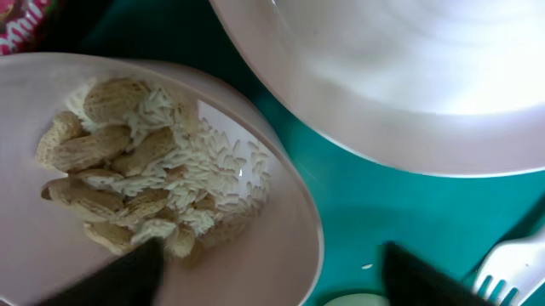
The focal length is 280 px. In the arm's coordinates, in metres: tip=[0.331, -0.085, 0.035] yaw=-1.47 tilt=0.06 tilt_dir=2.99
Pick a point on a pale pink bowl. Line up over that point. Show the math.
Pale pink bowl: at (281, 212)
Going straight down, the gripper lands at: (272, 201)
Offset right in the image: about 0.004 m
Offset up in the image: about -0.002 m
Image right, in the arm's axes = (cos(yaw), sin(yaw)) = (cos(-1.47), sin(-1.47)) = (0.101, -0.995)
Image up, in the arm's axes = (-sin(yaw), cos(yaw)) = (0.995, 0.101)
Move = offset right * image right + offset up * image up = 0.004 * (0.101, -0.995) + (-0.002) * (0.995, 0.101) = (-0.002, -0.004) m
New position = tip + move = (0.331, -0.085) + (-0.002, -0.004) = (0.329, -0.089) m
Distance to move = sqrt((-0.002)^2 + (-0.004)^2) = 0.004 m
Lined up already (within 0.02 m)? 0.004 < 0.02, so yes
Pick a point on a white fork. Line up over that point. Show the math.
White fork: at (511, 260)
Going straight down, the gripper lands at: (272, 201)
Offset right in the image: about 0.127 m
Offset up in the image: about -0.043 m
Image right, in the arm's axes = (cos(yaw), sin(yaw)) = (cos(-1.47), sin(-1.47)) = (0.101, -0.995)
Image up, in the arm's axes = (-sin(yaw), cos(yaw)) = (0.995, 0.101)
Move = offset right * image right + offset up * image up = 0.127 * (0.101, -0.995) + (-0.043) * (0.995, 0.101) = (-0.030, -0.131) m
New position = tip + move = (0.331, -0.085) + (-0.030, -0.131) = (0.301, -0.216) m
Distance to move = sqrt((-0.030)^2 + (-0.131)^2) = 0.134 m
Lined up already (within 0.02 m)? 0.134 >= 0.02, so no
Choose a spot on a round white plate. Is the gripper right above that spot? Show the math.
Round white plate: at (400, 76)
Going straight down, the gripper lands at: (272, 201)
Offset right in the image: about 0.046 m
Offset up in the image: about 0.053 m
Image right, in the arm's axes = (cos(yaw), sin(yaw)) = (cos(-1.47), sin(-1.47)) = (0.101, -0.995)
Image up, in the arm's axes = (-sin(yaw), cos(yaw)) = (0.995, 0.101)
Move = offset right * image right + offset up * image up = 0.046 * (0.101, -0.995) + 0.053 * (0.995, 0.101) = (0.057, -0.040) m
New position = tip + move = (0.331, -0.085) + (0.057, -0.040) = (0.388, -0.125) m
Distance to move = sqrt(0.057^2 + (-0.040)^2) = 0.070 m
Lined up (within 0.02 m)? 0.070 >= 0.02, so no
